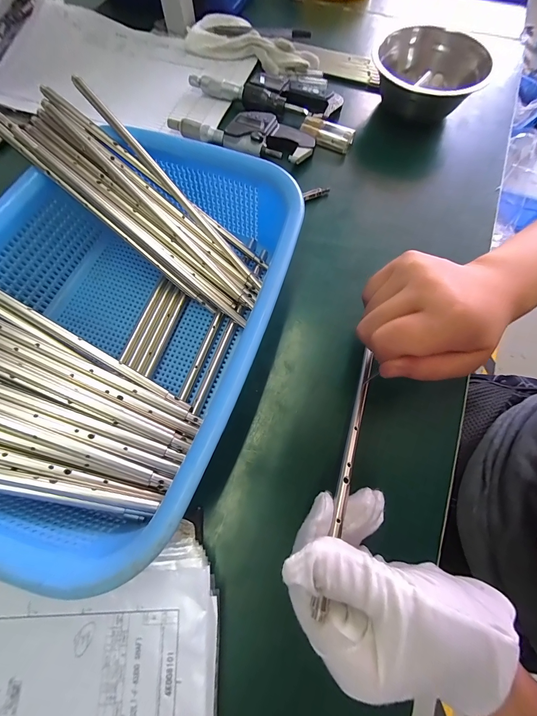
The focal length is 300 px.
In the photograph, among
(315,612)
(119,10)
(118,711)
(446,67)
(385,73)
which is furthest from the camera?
(119,10)

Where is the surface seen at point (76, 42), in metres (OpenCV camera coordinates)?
(-0.252, -0.415, 0.384)

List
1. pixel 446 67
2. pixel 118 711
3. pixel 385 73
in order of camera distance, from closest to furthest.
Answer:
1. pixel 118 711
2. pixel 385 73
3. pixel 446 67

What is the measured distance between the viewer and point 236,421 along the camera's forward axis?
229mm

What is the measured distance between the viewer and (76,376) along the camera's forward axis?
19.7cm

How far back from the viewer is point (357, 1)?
16.96 inches

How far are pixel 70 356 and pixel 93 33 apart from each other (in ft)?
1.57

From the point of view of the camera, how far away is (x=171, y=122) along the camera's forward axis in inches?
12.80

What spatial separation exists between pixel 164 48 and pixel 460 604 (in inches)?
24.19

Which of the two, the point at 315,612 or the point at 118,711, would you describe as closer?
the point at 315,612

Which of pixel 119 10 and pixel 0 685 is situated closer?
pixel 0 685

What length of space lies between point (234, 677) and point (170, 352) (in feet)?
0.70

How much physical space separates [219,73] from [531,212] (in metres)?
0.92

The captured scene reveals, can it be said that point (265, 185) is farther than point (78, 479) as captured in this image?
Yes

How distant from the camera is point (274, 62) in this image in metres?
0.36

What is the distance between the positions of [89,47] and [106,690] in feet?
2.13

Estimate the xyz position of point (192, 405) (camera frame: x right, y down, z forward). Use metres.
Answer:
(-0.058, 0.036, 0.227)

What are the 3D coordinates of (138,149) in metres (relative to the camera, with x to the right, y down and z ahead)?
(-0.104, -0.166, 0.233)

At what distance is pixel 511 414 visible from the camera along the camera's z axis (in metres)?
0.31

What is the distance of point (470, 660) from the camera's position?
0.13 metres

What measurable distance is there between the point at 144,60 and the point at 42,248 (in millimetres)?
330

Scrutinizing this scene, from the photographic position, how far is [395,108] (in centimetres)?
33.2

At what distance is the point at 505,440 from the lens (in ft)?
0.96
